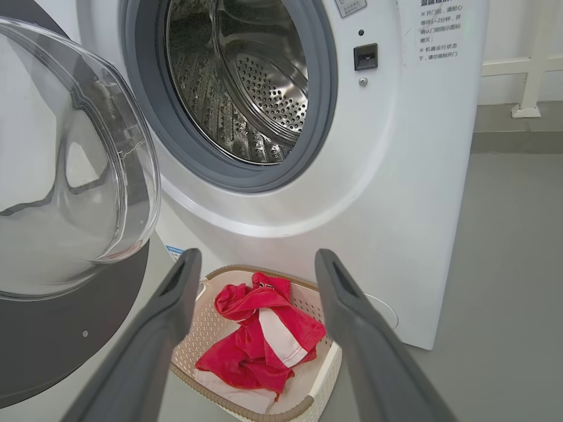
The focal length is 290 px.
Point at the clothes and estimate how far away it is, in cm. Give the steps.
Pixel: (255, 340)
Endpoints: (247, 389), (282, 278)
Apparent size = √((282 − 247)² + (389 − 278)²) = 116 px
Real size ≈ 18.4 cm
Depth = focal length × real size / apparent size = 290 × 18.4 / 116 = 46.0 cm
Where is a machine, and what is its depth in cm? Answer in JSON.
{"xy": [401, 204], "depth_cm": 33.3}
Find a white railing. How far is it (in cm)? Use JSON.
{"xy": [536, 64], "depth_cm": 76.7}
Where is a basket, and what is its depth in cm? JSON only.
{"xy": [202, 333], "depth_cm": 55.3}
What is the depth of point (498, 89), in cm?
88.2
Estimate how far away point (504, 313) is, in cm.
49.0
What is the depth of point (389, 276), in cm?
40.5
